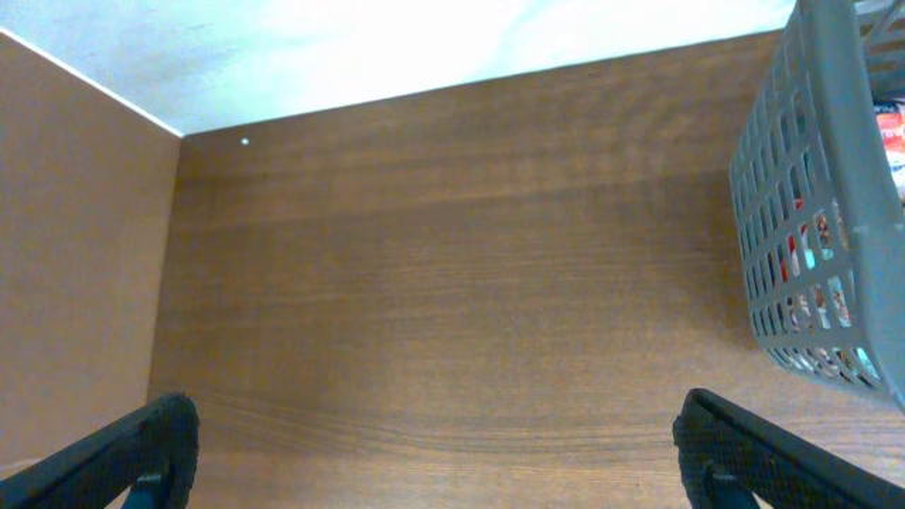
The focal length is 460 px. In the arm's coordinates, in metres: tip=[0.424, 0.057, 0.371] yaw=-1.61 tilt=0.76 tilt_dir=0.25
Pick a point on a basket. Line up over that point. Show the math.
Basket: at (815, 198)
Spot straight below the gripper: (553, 390)
Gap right in the image: about 0.139 m
Gap up in the image: about 0.093 m
Image right, in the arm's axes = (cos(yaw), sin(yaw)) = (cos(-1.61), sin(-1.61)) = (-0.039, -0.999)
Image up, in the arm's axes = (-sin(yaw), cos(yaw)) = (0.999, -0.039)
Move = gap right * image right + gap up * image up = 0.139 * (-0.039, -0.999) + 0.093 * (0.999, -0.039) = (0.087, -0.142) m
Target = tip + move = (0.424, 0.057) + (0.087, -0.142) = (0.511, -0.085) m
Distance to move = sqrt(0.087^2 + (-0.142)^2) = 0.167 m
Lined up to begin with (within 0.02 m)? 0.167 >= 0.02, so no
